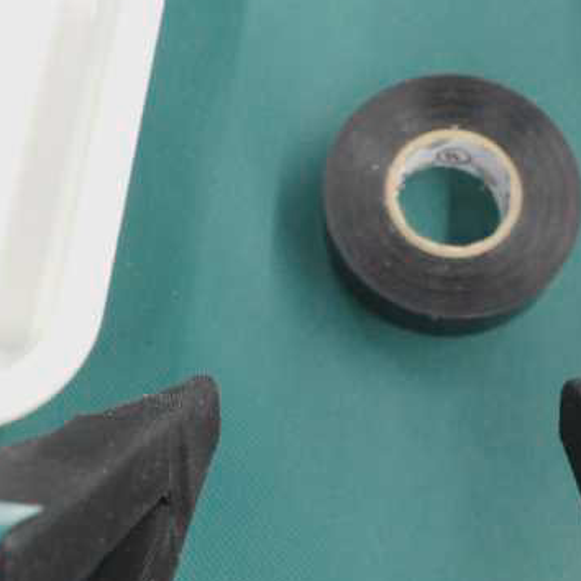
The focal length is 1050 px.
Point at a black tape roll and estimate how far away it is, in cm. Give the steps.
Location: (462, 122)
Edges: (452, 76), (452, 332)
Span in the image = 332 - 76 = 256 px
Physical span ~ 7.1 cm
Depth = focal length * physical span / span in the image = 1050 * 7.1 / 256 = 29.1 cm
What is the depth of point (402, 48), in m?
0.308
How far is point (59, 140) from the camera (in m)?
0.294
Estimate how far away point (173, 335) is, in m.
0.282
